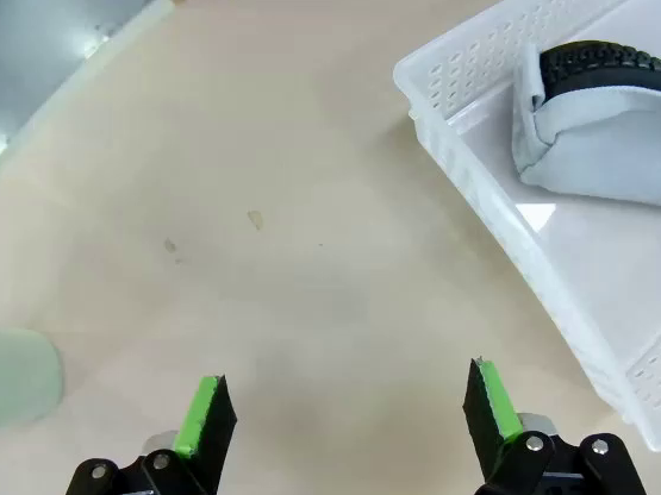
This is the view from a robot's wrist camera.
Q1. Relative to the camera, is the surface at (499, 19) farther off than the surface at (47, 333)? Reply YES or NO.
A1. NO

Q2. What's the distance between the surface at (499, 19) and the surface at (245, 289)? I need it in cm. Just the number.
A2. 20.6

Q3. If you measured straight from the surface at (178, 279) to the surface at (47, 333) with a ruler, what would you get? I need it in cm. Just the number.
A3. 12.6

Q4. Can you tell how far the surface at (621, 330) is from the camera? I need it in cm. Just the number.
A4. 21.6

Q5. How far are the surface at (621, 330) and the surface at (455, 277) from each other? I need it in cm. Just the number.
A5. 11.2

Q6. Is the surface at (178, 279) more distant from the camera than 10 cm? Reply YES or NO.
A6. YES

